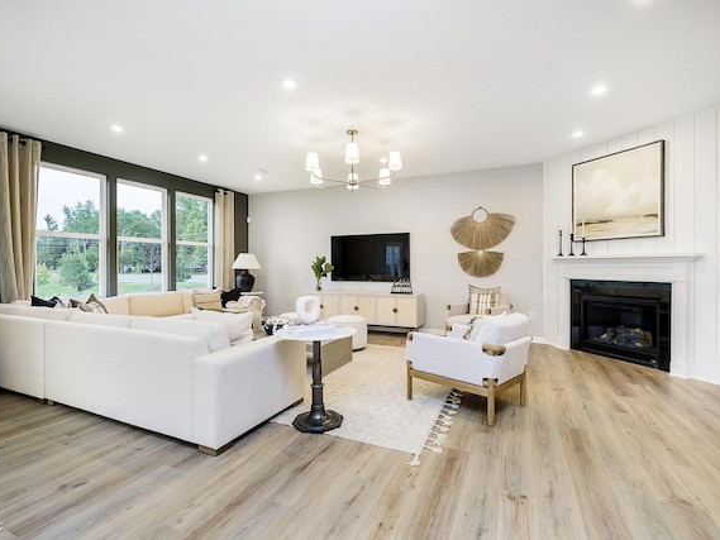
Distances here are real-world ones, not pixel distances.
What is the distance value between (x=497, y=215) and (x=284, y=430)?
14.7 ft

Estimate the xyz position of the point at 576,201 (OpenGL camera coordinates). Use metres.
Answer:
(2.85, 0.90, -4.86)

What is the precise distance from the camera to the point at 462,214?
581cm

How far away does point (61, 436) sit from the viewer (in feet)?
7.83

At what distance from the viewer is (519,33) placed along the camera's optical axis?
7.62 ft

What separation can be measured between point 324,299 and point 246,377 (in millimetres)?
3921

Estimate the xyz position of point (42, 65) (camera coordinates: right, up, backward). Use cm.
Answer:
(-237, 153, -261)

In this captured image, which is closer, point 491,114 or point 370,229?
point 491,114

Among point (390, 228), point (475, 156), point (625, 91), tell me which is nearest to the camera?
point (625, 91)

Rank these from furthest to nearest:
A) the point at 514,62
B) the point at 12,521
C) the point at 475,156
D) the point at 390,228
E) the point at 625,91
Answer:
1. the point at 390,228
2. the point at 475,156
3. the point at 625,91
4. the point at 514,62
5. the point at 12,521

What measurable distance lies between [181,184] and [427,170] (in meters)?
4.08

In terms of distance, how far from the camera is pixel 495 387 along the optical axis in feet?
8.71

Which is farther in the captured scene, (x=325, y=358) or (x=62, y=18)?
(x=325, y=358)

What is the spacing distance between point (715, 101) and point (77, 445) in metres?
5.87

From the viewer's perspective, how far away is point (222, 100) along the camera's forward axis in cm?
318

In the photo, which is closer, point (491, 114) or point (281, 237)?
point (491, 114)

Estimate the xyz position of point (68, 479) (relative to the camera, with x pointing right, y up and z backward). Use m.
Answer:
(-1.59, -1.15, -1.92)

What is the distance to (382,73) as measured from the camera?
2.77 m

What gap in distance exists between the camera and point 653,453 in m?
2.26

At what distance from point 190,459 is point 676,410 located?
362 centimetres

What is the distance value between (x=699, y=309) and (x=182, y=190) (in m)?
7.05

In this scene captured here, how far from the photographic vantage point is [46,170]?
14.1 ft

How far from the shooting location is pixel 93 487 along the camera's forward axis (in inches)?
73.0
